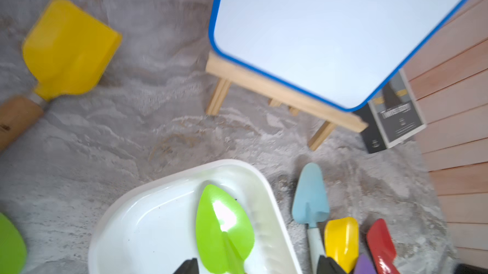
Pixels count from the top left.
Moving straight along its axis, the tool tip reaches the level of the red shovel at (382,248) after 6.8 in.
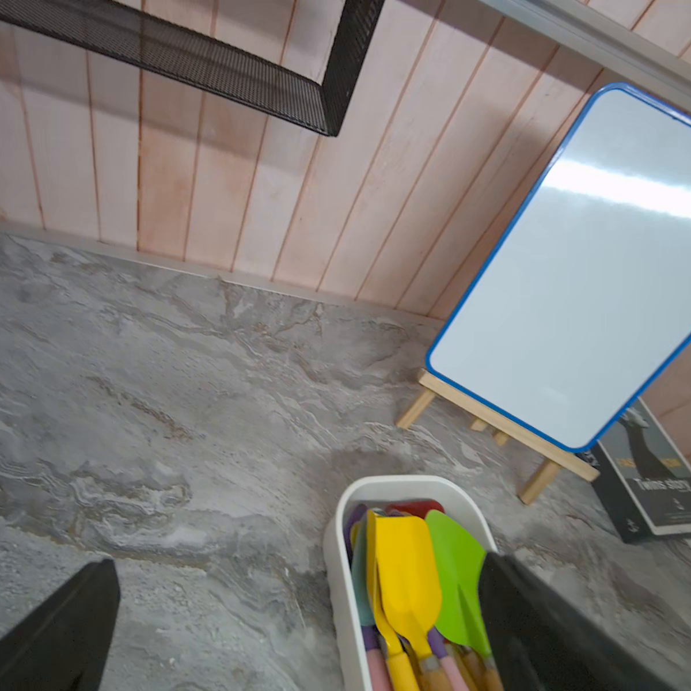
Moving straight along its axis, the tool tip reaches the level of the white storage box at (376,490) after 8.2 in.
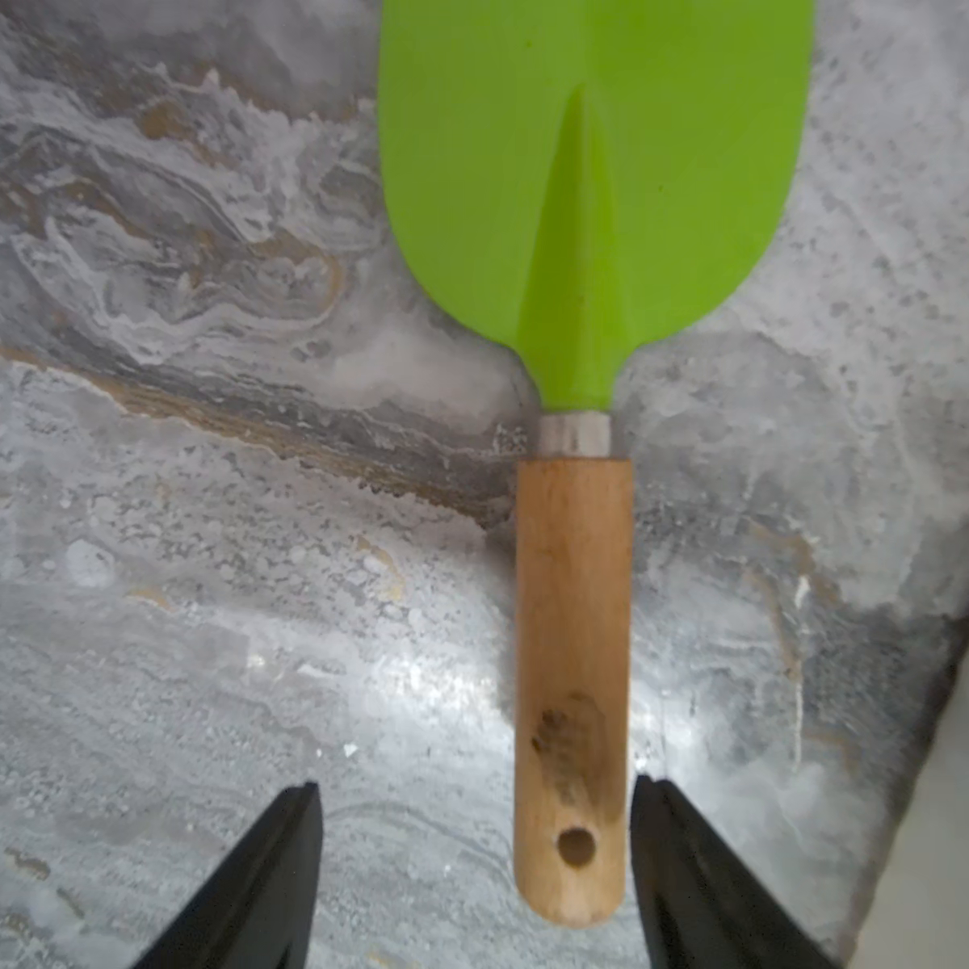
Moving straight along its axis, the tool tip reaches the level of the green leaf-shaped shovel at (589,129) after 1.7 in.
